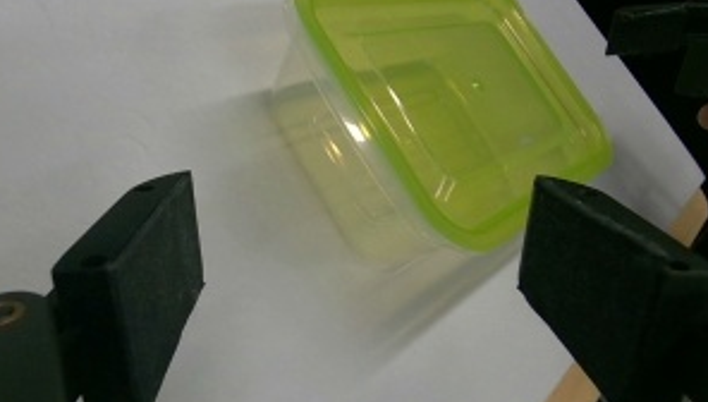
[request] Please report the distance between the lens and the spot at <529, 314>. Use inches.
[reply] Around 9.6 inches.
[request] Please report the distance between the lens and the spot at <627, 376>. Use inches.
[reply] Around 3.2 inches.
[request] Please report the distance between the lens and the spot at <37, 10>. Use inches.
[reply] Around 6.6 inches.
